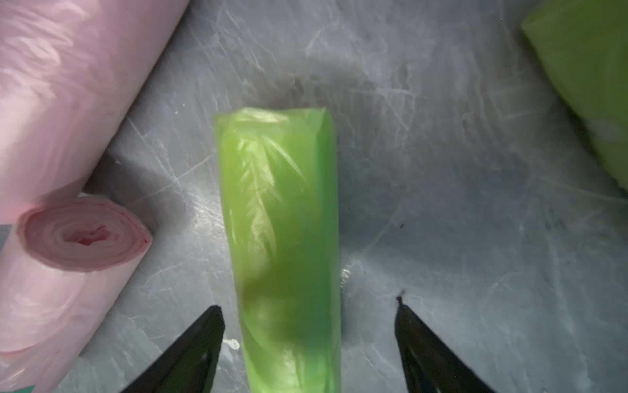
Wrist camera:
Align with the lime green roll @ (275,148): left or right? left
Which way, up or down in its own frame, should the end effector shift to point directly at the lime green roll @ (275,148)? up
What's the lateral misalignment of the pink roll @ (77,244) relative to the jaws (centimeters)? 10.8 to the left
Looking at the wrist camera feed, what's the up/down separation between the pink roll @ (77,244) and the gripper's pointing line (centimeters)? 2.2 up
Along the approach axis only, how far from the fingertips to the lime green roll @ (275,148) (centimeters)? 1.0
